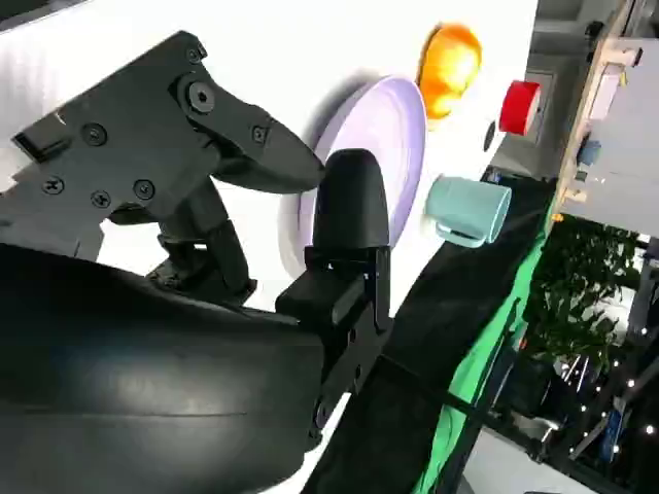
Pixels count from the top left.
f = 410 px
what depth is the red cylinder at pixel <520, 107> at Answer: ~28.4 inches
i need the depth for the plate at pixel <394, 132> Answer: ~15.5 inches
Estimate the camera's range to the mug at pixel <467, 209>. Answer: ~21.2 inches
please estimate depth for point <325, 470> Answer: ~34.0 inches
